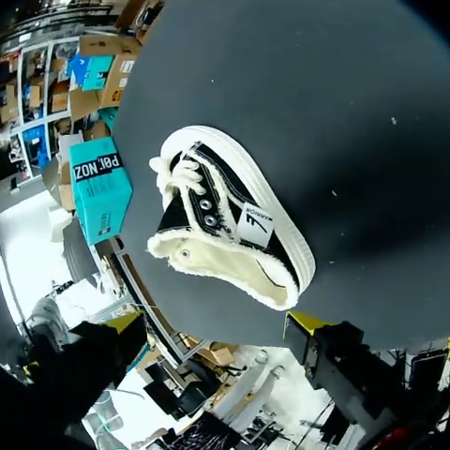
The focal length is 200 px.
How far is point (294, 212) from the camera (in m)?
0.20
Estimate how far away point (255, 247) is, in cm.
17.4
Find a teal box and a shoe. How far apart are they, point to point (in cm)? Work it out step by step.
Teal box: at (102, 191), depth ≈ 44.6 cm
Shoe: at (225, 229), depth ≈ 16.8 cm
Offset in the image plane ≈ 31.8 cm
Depth offset = 44.6 − 16.8 = 27.8 cm
Straight-line distance = √(offset in the image plane² + depth offset²) = √(31.8² + 27.8²) = 42.2 cm
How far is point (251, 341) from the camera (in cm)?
35.7
